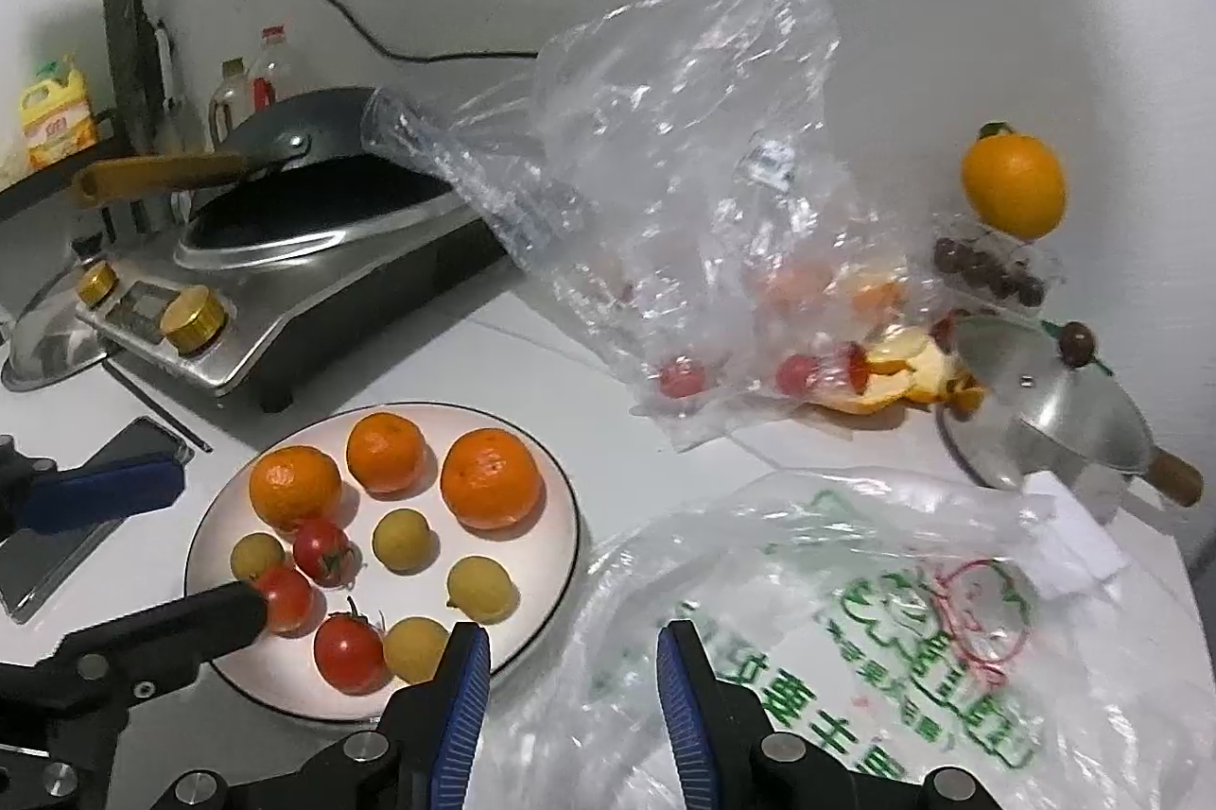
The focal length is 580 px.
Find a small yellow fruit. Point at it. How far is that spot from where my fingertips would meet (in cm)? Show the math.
Where the fingertips would meet: at (576, 644), depth ≈ 12.9 cm
Small yellow fruit: at (483, 593), depth ≈ 22.3 cm
Ahead = object depth - fingertip depth = 22.3 - 12.9 = 9.4 cm
Right of the fingertips ≈ -3.5 cm
Down from the fingertips ≈ 0.6 cm
Distance = √(ahead² + right² + down²) = √(9.4² + (-3.5)² + 0.6²) = 10.0 cm
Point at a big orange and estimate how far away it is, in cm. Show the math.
Location: (494, 486)
Opposite edges: (466, 434), (511, 525)
Apparent size = √((511 - 466)² + (525 - 434)²) = 102 px
Physical size ≈ 4.4 cm
Distance from the camera = focal length × physical size / apparent size = 580 × 4.4 / 102 = 25.0 cm
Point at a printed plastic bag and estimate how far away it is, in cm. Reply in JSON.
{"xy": [882, 618], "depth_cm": 23.4}
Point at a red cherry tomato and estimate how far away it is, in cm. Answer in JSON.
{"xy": [288, 593], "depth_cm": 21.2}
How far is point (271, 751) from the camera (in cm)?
18.9
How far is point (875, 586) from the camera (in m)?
0.244
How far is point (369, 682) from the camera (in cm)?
19.8
